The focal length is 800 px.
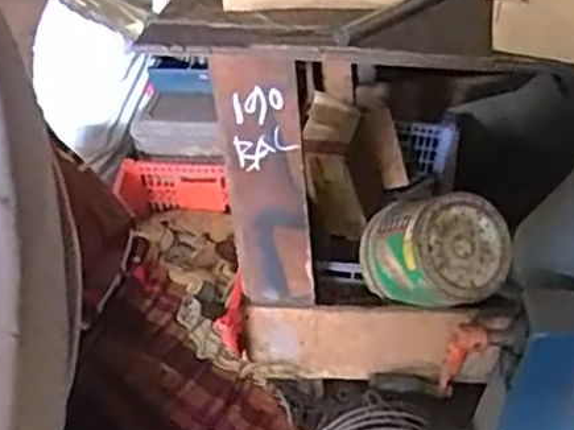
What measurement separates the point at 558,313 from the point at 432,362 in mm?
338

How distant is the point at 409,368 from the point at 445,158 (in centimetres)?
51.7

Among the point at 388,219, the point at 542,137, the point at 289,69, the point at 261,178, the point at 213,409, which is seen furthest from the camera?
the point at 542,137

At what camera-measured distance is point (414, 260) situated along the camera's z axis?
1.25 m

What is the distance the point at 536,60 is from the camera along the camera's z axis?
0.97 m

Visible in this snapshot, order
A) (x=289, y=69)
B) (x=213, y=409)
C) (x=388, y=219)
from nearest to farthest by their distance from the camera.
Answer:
(x=213, y=409) → (x=289, y=69) → (x=388, y=219)

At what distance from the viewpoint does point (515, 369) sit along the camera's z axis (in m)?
1.17

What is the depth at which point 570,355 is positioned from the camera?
3.669 feet

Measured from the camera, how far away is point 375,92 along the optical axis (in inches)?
77.98

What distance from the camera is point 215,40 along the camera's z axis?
1043 millimetres

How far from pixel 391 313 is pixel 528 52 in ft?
1.77

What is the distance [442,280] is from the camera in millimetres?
1243

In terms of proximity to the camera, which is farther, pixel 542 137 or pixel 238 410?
pixel 542 137

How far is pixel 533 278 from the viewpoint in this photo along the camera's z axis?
1.22 m

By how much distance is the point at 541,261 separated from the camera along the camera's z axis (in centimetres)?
120.4

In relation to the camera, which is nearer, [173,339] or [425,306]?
[173,339]

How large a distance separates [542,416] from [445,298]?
23.1 cm

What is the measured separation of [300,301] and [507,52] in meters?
0.57

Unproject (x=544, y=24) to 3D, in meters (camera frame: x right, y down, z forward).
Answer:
(0.306, -0.226, 0.929)

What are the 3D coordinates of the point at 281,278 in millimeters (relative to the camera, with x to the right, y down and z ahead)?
(-8, 106, 1337)

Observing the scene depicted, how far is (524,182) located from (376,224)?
60.6 cm

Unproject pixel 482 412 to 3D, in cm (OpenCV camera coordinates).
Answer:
(32.0, 32.2, 130.8)

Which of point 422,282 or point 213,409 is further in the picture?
point 422,282
